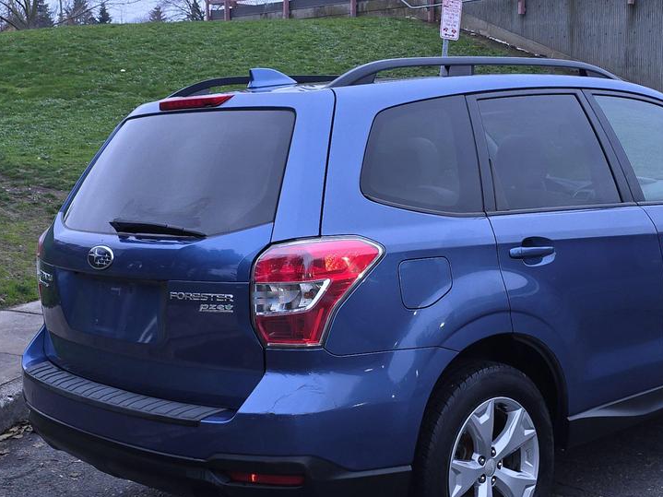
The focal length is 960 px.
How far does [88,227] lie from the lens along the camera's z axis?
3.59 meters

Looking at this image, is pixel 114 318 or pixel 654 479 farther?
pixel 654 479

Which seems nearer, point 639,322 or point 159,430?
point 159,430

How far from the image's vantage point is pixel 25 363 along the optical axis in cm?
388

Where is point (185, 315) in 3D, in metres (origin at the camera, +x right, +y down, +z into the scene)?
(-0.47, 0.22, 3.11)

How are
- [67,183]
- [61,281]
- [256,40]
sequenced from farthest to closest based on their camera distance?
1. [256,40]
2. [67,183]
3. [61,281]

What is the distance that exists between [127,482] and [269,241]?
1876 mm

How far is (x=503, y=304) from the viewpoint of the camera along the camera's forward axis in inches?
130

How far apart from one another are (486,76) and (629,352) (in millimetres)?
1261

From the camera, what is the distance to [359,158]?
3193mm

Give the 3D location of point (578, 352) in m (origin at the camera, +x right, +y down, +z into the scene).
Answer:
(0.94, 0.40, 3.65)

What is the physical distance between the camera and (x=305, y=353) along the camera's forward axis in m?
2.94

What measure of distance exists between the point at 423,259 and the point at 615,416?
1292mm

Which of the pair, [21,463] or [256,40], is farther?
[256,40]

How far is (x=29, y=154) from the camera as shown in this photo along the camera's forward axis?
13031mm

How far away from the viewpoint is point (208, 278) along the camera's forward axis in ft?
10.0

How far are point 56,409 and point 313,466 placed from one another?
1129 mm

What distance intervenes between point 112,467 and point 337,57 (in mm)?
16390

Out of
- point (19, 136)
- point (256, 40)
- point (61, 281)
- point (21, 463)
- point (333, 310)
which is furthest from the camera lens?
point (256, 40)

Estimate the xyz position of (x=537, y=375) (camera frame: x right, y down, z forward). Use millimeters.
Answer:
(783, 484, 3654)

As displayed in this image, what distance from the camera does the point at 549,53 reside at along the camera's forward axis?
19535mm

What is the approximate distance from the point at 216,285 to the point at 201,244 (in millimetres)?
160

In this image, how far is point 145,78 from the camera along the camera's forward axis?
18.8 meters
